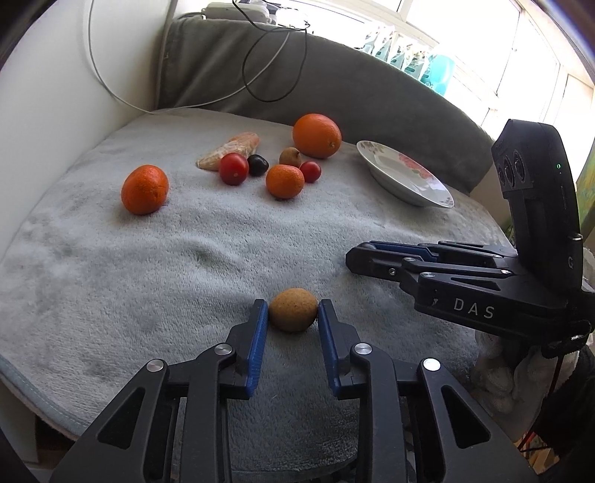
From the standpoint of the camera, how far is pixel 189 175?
0.649ft

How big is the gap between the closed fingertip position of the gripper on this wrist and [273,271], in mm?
28

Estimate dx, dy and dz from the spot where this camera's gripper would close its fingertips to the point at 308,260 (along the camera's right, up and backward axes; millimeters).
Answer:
(11, 25, -31)

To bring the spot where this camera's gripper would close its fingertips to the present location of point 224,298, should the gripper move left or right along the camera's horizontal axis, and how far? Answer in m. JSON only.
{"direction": "left", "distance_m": 0.039}

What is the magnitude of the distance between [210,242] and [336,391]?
0.397 ft

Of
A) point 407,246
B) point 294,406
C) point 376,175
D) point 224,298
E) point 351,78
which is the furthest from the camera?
point 351,78

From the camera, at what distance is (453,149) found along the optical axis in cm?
41.5

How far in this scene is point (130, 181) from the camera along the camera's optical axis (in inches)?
5.16

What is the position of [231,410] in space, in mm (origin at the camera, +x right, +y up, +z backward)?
(-28, -75, -83)

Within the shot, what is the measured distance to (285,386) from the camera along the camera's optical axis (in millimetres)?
98

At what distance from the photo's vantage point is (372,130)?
404 millimetres

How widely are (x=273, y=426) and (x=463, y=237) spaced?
34.9cm

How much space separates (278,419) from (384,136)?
495 mm

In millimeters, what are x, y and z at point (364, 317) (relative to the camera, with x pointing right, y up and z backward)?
(46, -45, -137)

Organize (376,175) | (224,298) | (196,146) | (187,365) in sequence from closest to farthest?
1. (187,365)
2. (224,298)
3. (196,146)
4. (376,175)

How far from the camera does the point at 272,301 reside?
0.12 meters

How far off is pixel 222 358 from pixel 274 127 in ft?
1.20

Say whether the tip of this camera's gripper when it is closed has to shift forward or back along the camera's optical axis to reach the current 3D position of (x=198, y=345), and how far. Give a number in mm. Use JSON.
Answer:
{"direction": "back", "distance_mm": 32}

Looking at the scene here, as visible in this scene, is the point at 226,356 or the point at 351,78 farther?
the point at 351,78

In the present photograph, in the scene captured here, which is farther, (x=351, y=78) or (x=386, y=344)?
(x=351, y=78)

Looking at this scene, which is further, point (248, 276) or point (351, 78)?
point (351, 78)

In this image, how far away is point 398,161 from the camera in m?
0.36

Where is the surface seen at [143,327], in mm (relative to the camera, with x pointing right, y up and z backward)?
(-78, -41, -94)

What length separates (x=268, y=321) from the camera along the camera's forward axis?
0.12m

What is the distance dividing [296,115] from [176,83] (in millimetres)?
244

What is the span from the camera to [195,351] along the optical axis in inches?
3.79

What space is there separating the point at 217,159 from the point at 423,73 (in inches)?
33.58
